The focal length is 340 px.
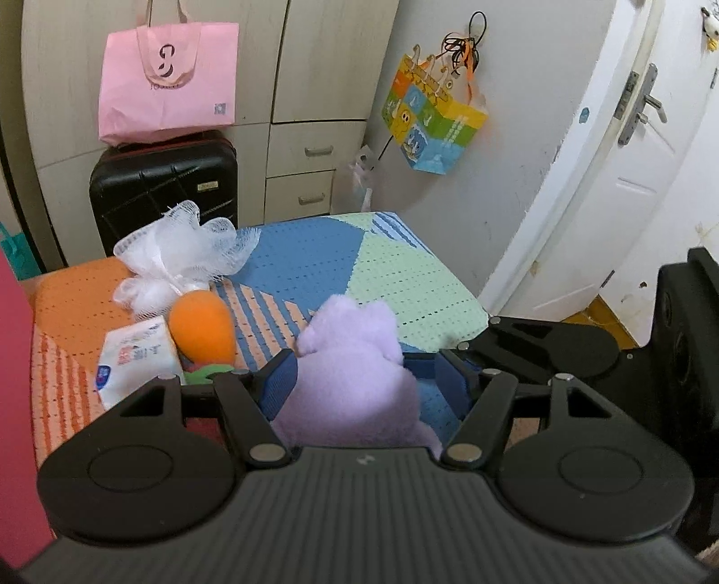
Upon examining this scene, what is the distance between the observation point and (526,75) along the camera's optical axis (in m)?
0.552

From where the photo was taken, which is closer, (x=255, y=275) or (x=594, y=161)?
(x=255, y=275)

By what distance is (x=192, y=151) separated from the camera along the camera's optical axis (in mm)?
637

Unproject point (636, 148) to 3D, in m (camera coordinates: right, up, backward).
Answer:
(0.715, 0.335, -0.607)

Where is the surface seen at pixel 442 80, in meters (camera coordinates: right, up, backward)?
(0.181, 0.447, -0.654)

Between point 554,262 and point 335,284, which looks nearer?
point 335,284

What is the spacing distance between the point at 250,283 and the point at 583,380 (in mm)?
230

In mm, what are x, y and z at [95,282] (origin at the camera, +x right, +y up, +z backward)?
(-213, -4, -203)

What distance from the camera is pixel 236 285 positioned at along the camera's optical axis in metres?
0.241

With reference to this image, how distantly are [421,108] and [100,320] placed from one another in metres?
0.741

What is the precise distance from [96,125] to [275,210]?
68.3cm

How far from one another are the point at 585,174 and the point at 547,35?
0.325 meters

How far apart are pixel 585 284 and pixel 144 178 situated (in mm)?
1481

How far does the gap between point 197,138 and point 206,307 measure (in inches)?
26.75

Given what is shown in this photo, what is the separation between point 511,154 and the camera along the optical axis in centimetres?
64.2

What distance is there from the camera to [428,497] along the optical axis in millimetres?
45

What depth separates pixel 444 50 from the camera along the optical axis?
2.168 ft

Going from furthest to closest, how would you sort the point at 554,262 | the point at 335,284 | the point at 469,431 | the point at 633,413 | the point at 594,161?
the point at 554,262, the point at 594,161, the point at 335,284, the point at 633,413, the point at 469,431

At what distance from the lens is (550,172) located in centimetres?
57.8

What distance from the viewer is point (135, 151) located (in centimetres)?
58.7

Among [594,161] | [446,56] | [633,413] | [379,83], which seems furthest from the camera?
[379,83]

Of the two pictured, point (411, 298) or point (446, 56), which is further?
point (446, 56)

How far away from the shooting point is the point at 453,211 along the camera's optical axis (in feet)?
2.751
